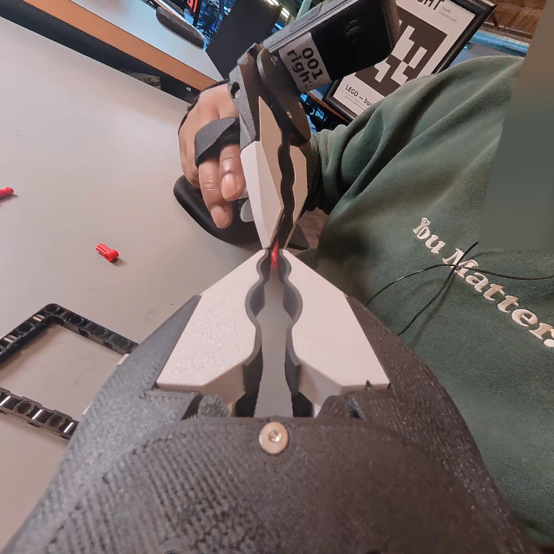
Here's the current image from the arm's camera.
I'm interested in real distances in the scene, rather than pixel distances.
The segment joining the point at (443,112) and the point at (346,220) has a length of 0.151 m.
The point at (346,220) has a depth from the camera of 0.305 m.
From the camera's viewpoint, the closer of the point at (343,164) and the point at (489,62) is the point at (489,62).
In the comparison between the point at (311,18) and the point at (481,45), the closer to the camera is the point at (311,18).
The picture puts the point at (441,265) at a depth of 0.197 m.
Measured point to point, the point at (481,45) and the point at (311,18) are 5.721 m apart.
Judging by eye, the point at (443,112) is 0.262 m from the camera.
